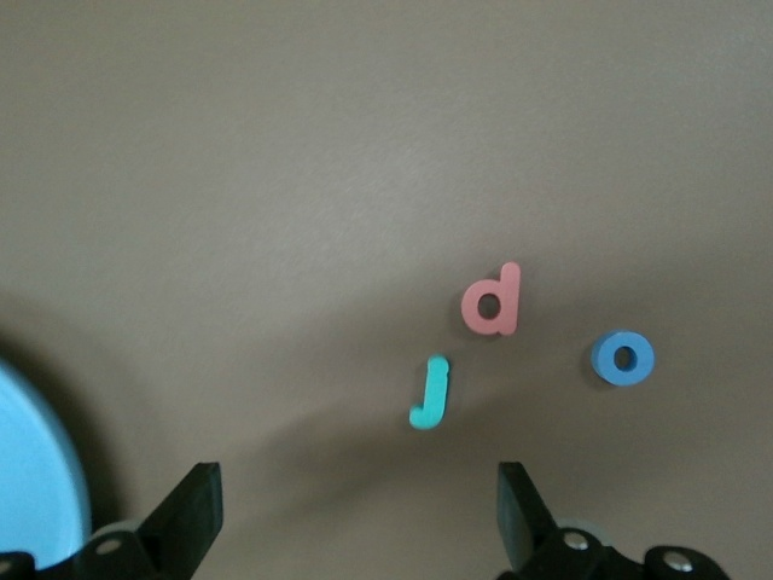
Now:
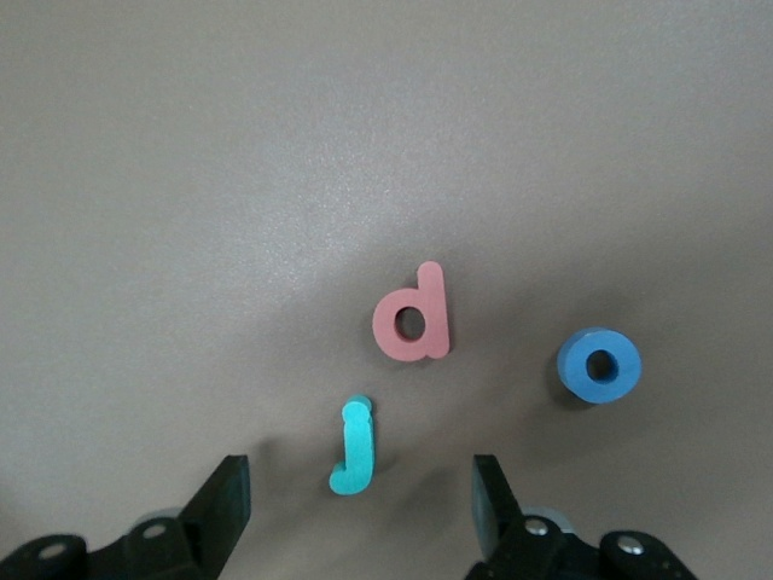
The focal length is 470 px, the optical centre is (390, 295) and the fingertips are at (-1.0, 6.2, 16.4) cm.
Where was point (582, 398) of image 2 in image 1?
[608, 380]
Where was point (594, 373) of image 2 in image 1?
[619, 363]
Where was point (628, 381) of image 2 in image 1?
[643, 372]
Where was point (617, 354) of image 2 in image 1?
[638, 351]
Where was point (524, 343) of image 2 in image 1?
[570, 334]
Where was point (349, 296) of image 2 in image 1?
[444, 280]
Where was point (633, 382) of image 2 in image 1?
[647, 373]
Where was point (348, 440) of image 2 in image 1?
[428, 387]
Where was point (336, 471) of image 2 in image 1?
[415, 410]
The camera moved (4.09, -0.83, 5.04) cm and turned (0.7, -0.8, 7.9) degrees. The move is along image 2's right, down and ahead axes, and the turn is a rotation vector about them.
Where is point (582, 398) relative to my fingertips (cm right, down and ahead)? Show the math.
Same point in image 1: (608, 380)
Lens distortion: small
Corrected for the turn = (608, 380) rotated by (-0.7, 0.8, -7.9) degrees = (627, 355)
Parallax in x = 627 − 582 = 45 px
Pixels from centre = 627 − 390 = 237 px
Depth = (focal length × move right − pixels from centre × move ahead) / parallax = (470 × 4.09 − 237 × 5.04) / 45 = (1922.3 − 1194.48) / 45 = 727.82 / 45 = 16.2 cm
Right of the camera = (x − centre x) × depth / focal length = (582 − 390) × 16.2 / 470 = 6.6 cm
Down from the camera = (y − centre y) × depth / focal length = (398 − 295) × 16.2 / 470 = 3.6 cm
From the fingertips = (right, down, depth) − fingertips = (6.6, 3.6, 16.2) − (-1.0, 6.2, 16.4) = (7.6, -2.6, -0.2) cm
Between the fingers? no
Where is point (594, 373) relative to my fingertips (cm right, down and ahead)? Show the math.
Same point in image 1: (619, 363)
Lens distortion: small
Corrected for the turn = (619, 363) rotated by (-0.7, 0.8, -7.9) degrees = (635, 336)
Parallax in x = 635 − 594 = 41 px
Pixels from centre = 635 − 390 = 245 px
Depth = (focal length × move right − pixels from centre × move ahead) / parallax = (470 × 4.09 − 245 × 5.04) / 41 = (1922.3 − 1234.8) / 41 = 687.5 / 41 = 16.8 cm
Right of the camera = (x − centre x) × depth / focal length = (594 − 390) × 16.8 / 470 = 7.3 cm
Down from the camera = (y − centre y) × depth / focal length = (373 − 295) × 16.8 / 470 = 2.8 cm
From the fingertips = (right, down, depth) − fingertips = (7.3, 2.8, 16.8) − (-1.0, 6.2, 16.4) = (8.3, -3.4, 0.4) cm
Between the fingers? no
